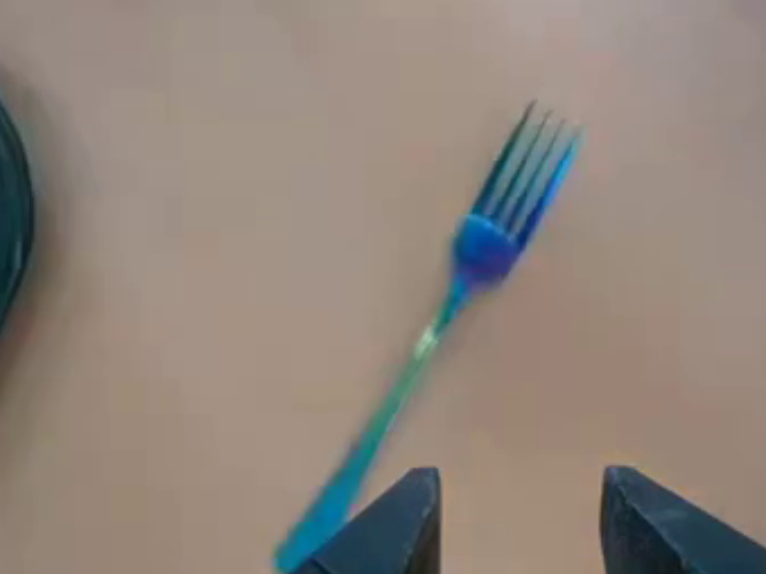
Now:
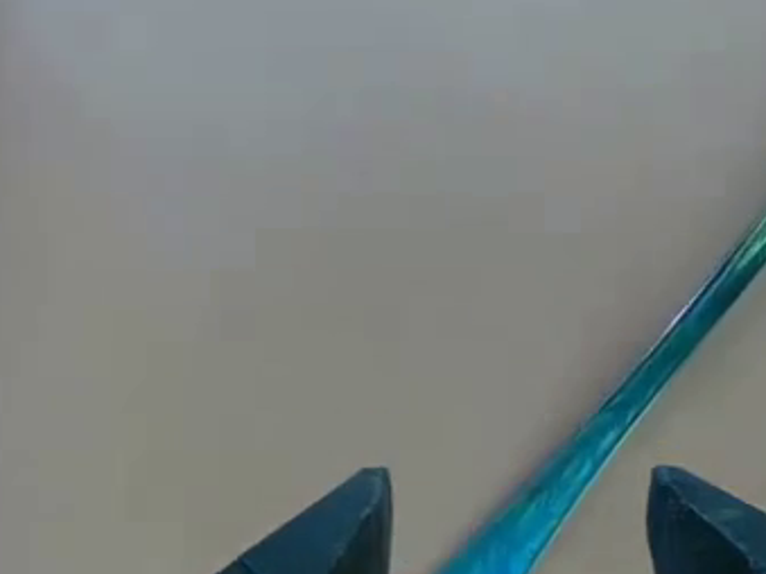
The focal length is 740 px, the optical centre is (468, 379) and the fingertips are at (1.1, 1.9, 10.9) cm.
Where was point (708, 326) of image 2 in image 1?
[403, 393]
